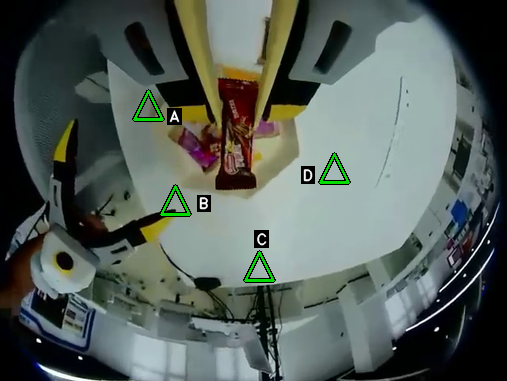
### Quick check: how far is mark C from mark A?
Around 501 millimetres.

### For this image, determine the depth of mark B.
Maybe 318 millimetres.

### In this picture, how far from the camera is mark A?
Depth: 207 millimetres.

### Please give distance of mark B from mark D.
They're about 322 millimetres apart.

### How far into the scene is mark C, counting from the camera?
486 millimetres from the camera.

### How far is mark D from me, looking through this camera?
The camera is 296 millimetres from mark D.

